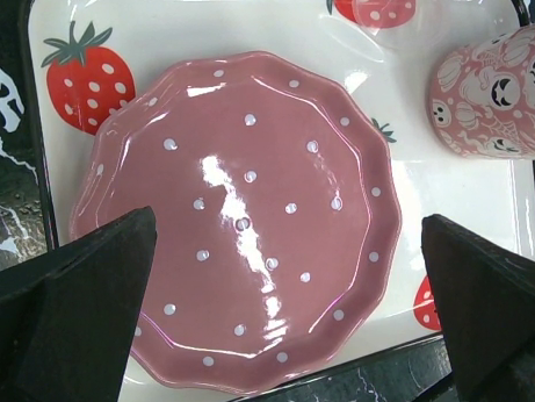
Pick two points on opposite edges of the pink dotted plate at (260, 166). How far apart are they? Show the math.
Physical size ≈ 19.5 cm
Edges: (167, 71), (319, 365)
Size in the image = √((319 − 167)² + (365 − 71)²) = 331 px
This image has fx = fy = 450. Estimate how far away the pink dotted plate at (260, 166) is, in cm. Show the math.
Distance from the camera = focal length × physical size / size in the image = 450 × 19.5 / 331 = 26.5 cm
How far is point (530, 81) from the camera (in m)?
0.25
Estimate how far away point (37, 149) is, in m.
0.23
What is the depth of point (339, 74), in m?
0.31
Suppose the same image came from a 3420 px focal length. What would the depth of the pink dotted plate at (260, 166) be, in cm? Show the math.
Distance from the camera = focal length × physical size / size in the image = 3420 × 19.5 / 331 = 201.5 cm
